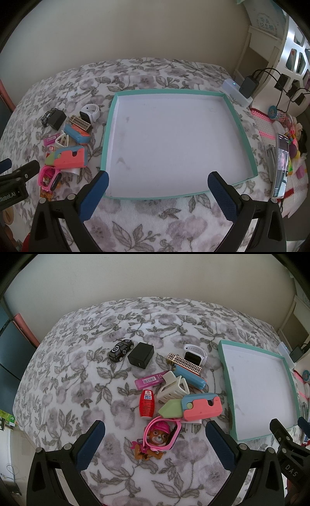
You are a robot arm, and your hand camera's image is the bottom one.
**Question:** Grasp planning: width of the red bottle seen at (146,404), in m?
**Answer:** It's about 0.028 m across.

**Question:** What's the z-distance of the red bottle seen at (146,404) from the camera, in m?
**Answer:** Maybe 0.209 m.

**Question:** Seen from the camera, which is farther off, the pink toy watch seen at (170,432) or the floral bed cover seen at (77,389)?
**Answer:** The more distant is the floral bed cover.

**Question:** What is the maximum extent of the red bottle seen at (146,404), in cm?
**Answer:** Best guess, 5.4 cm.

